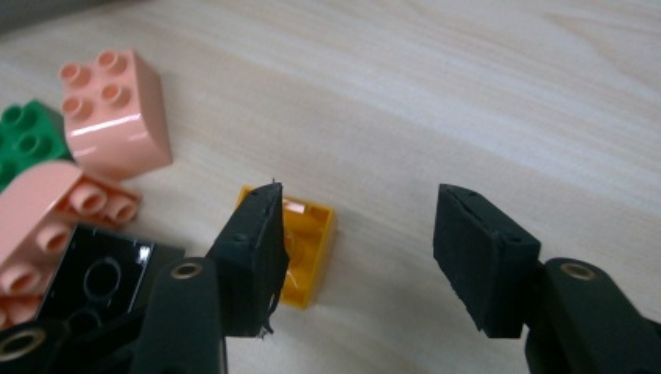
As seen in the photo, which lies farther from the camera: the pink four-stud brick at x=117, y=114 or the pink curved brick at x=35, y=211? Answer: The pink four-stud brick.
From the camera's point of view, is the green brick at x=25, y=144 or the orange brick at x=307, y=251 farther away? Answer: The green brick.
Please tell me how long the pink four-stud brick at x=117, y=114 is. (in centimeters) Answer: 5 cm.
